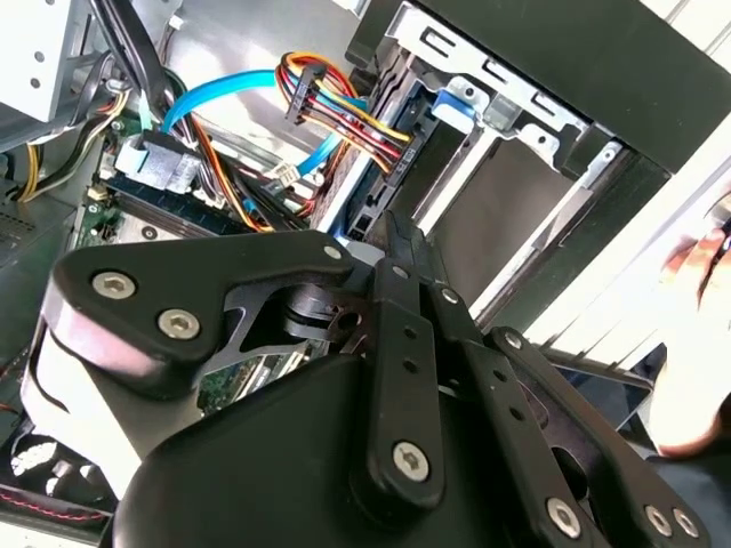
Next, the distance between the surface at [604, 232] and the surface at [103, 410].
7.2 inches.
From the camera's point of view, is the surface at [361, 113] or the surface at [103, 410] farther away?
The surface at [361, 113].
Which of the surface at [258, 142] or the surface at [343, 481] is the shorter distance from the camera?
The surface at [343, 481].
